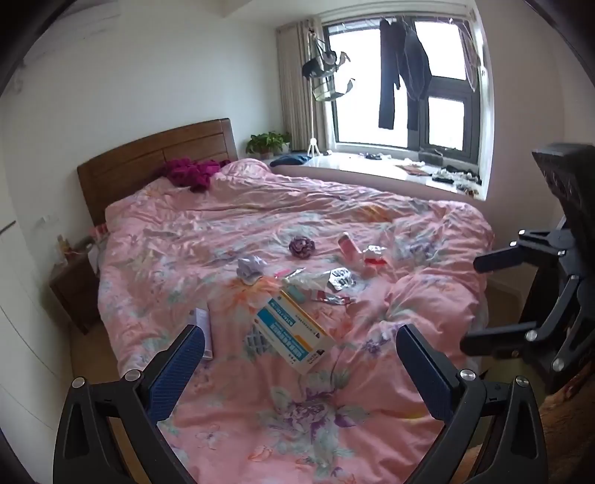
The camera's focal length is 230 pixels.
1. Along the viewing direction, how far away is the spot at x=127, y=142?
1.239 m.
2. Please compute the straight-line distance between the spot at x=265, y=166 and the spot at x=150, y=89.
1.311 m.
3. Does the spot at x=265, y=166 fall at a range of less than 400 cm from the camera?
Yes.
